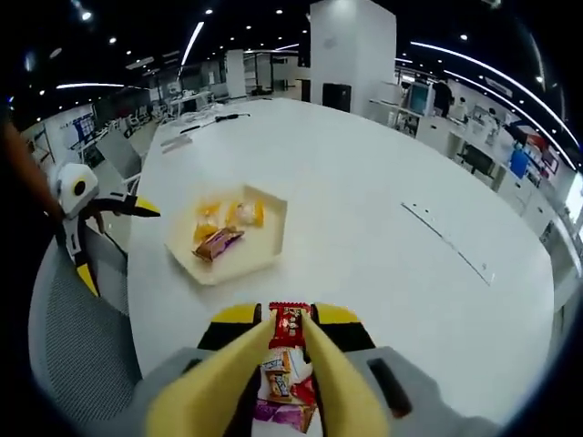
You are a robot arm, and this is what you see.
I'm trying to tell which is farther from the camera, the point at (222, 193) or the cream hexagonal tray seen at (271, 238).
=> point at (222, 193)
Tell me the distance from the viewpoint to the red snack seen at (290, 326). Use inches. Just the number.
=> 4.1
In three-dimensional space, how far apart are the cream hexagonal tray seen at (271, 238) and the point at (342, 205), in inches? Just the number.
=> 6.6
I'd like the distance from the camera to the point at (342, 205). Use inches. Just the number.
=> 15.1
What's the distance to the wide white tabletop seen at (410, 255) from the camera position, in inches? Just the number.
=> 11.2
Compute the depth of the point at (370, 290) in camera coordinates. Use inches. Just the number.
=> 9.6
